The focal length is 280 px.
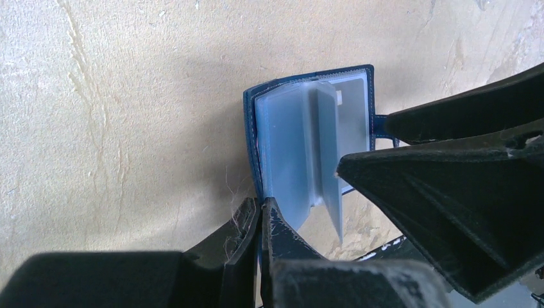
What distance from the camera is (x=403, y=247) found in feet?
1.012

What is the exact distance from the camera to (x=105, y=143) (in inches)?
5.66

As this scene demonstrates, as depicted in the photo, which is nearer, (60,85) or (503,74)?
(60,85)

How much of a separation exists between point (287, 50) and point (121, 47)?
0.100 meters

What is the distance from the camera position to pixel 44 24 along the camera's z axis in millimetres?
122

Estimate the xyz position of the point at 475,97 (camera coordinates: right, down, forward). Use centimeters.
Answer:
(10.5, -3.1, 14.3)

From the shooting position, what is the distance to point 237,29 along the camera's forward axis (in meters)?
0.166

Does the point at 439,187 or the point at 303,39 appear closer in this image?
the point at 439,187

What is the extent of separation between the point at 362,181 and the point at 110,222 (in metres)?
0.139

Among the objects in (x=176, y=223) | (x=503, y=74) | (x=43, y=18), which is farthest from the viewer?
(x=503, y=74)

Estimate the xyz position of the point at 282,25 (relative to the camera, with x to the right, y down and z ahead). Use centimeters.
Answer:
(0.4, -8.6, 18.1)

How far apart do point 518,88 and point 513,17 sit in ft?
0.962

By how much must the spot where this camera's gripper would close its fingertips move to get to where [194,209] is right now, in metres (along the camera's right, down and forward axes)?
(-0.044, 0.009, 0.028)

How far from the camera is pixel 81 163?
0.460 ft

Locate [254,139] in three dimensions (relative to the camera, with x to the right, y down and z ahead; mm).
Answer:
(-12, -9, 147)

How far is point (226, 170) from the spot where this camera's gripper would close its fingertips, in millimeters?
45

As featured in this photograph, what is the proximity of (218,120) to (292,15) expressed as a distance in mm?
86

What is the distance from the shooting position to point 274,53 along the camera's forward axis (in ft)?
0.597

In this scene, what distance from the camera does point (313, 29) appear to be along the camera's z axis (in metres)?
0.193

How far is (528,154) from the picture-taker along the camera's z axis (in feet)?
0.263

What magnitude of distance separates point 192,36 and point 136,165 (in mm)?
79

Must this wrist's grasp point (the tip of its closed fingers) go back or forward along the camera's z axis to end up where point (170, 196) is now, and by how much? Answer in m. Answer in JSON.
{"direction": "forward", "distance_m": 0.019}

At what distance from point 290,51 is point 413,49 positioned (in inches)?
5.29

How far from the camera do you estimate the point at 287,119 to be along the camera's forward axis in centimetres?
17.4

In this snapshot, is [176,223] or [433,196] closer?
[433,196]

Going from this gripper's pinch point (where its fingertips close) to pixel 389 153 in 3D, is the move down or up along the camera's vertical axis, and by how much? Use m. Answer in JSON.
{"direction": "up", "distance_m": 0.027}

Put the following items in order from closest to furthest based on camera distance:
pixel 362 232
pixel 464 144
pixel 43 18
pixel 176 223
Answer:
pixel 464 144 < pixel 43 18 < pixel 176 223 < pixel 362 232
